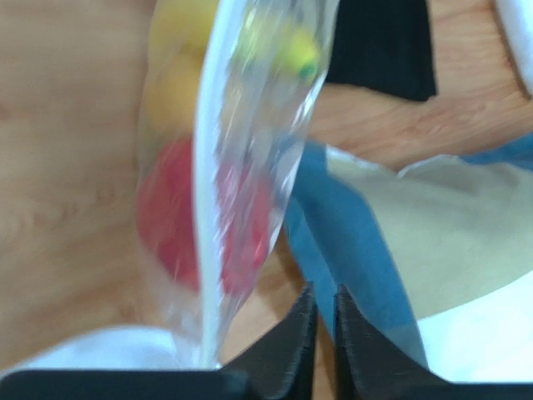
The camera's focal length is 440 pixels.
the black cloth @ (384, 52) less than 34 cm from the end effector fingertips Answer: no
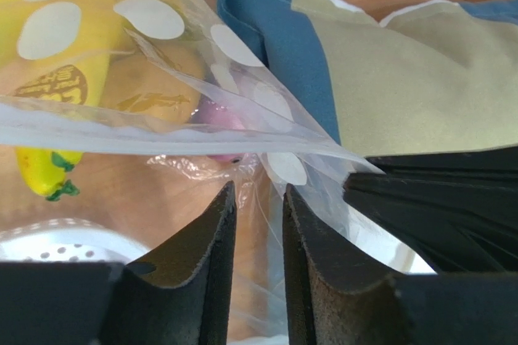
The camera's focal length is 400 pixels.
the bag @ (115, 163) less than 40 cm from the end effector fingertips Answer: yes
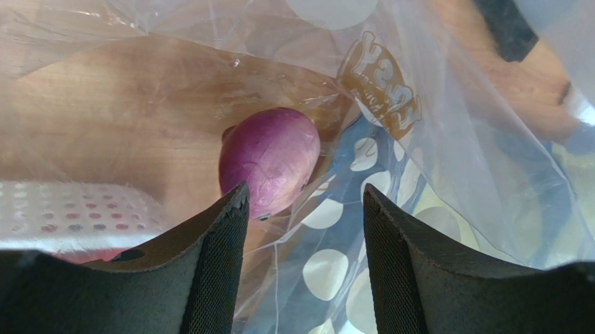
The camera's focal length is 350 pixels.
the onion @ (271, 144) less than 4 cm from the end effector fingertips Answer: no
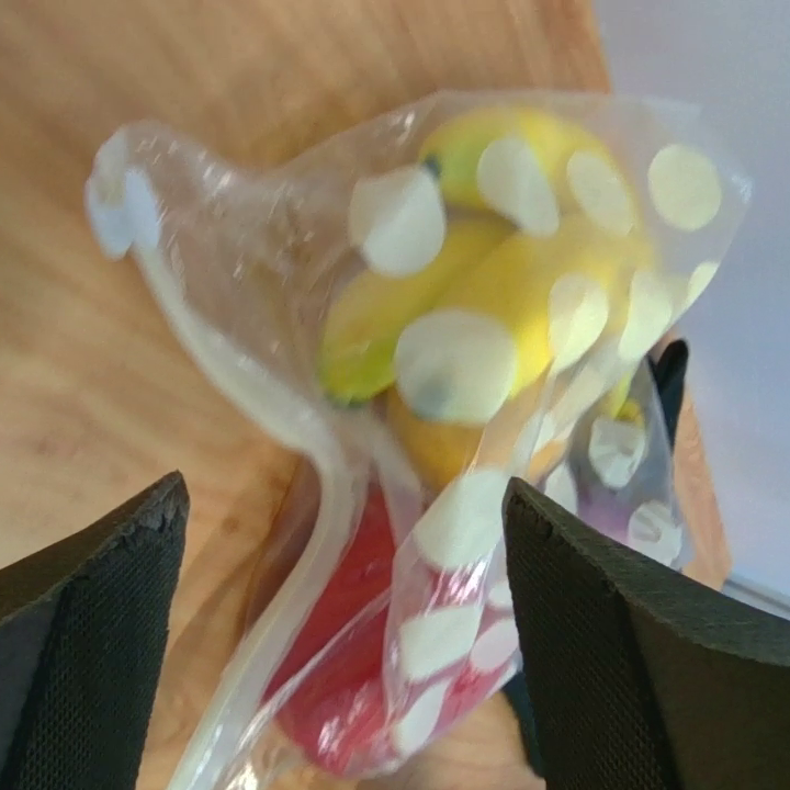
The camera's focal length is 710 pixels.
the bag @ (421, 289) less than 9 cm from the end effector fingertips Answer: yes
